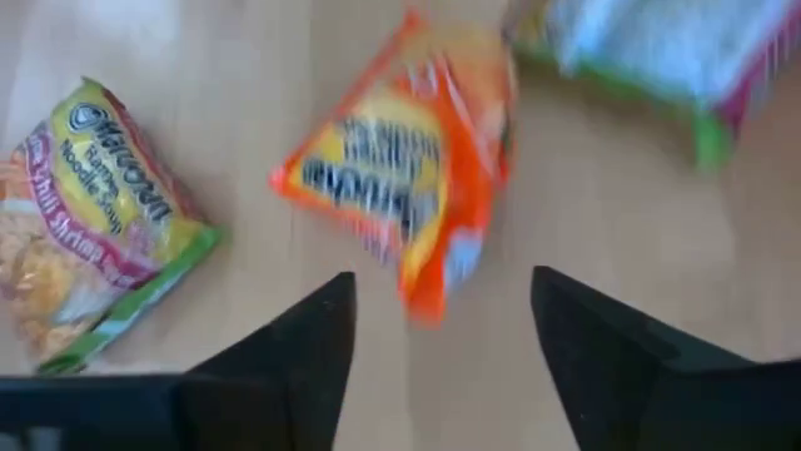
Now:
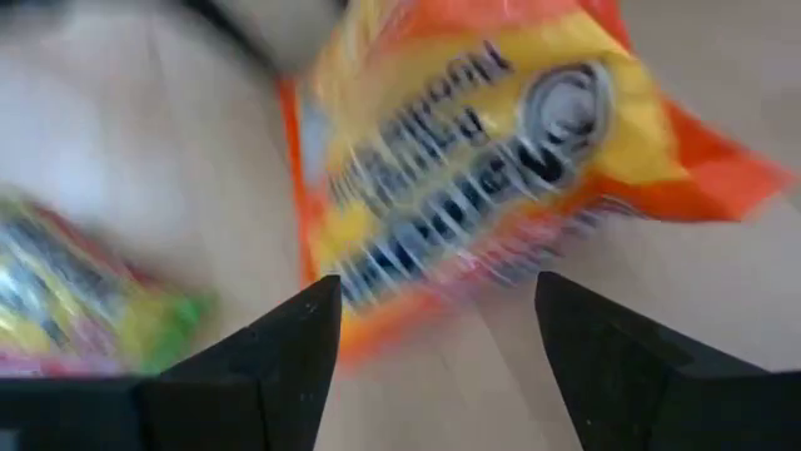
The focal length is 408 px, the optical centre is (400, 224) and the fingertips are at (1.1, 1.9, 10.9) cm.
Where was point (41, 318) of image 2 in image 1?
[105, 202]
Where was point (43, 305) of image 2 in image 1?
[107, 192]
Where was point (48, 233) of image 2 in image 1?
[118, 127]
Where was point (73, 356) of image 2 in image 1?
[125, 247]
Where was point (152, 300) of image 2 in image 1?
[186, 221]
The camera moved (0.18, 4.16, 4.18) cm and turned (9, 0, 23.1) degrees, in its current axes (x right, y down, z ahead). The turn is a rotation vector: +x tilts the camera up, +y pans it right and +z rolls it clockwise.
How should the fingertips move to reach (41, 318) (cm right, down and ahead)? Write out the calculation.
Match in image 1: (105, 202)
Lens distortion: small
Corrected for the turn = (105, 202) rotated by (-9, 0, -23.1) degrees = (125, 386)
Shift in x = 125 − 41 = 84 px
Pixels from centre = 125 − 400 = -275 px
Depth = (focal length × move right − pixels from centre × move ahead) ÷ shift = (408 × 0.18 − (-275) × 4.18) ÷ 84 = (73.44 − (-1149.5)) ÷ 84 = 1222.94 ÷ 84 = 14.6 cm
Right of the camera ≈ -13.0 cm
Down from the camera ≈ 3.4 cm
From the fingertips = (right, down, depth) − fingertips = (-13.0, 3.4, 14.6) − (1.1, 1.9, 10.9) = (-14.1, 1.5, 3.7) cm
Between the fingers? no
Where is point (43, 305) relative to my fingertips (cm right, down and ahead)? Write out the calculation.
Match in image 1: (107, 192)
Lens distortion: small
Corrected for the turn = (107, 192) rotated by (-9, 0, -23.1) degrees = (124, 375)
Shift in x = 124 − 43 = 81 px
Pixels from centre = 124 − 400 = -276 px
Depth = (focal length × move right − pixels from centre × move ahead) ÷ shift = (408 × 0.18 − (-276) × 4.18) ÷ 81 = (73.44 − (-1153.68)) ÷ 81 = 1227.12 ÷ 81 = 15.1 cm
Right of the camera ≈ -13.4 cm
Down from the camera ≈ 3.0 cm
From the fingertips = (right, down, depth) − fingertips = (-13.4, 3.0, 15.1) − (1.1, 1.9, 10.9) = (-14.5, 1.1, 4.2) cm
Between the fingers? no
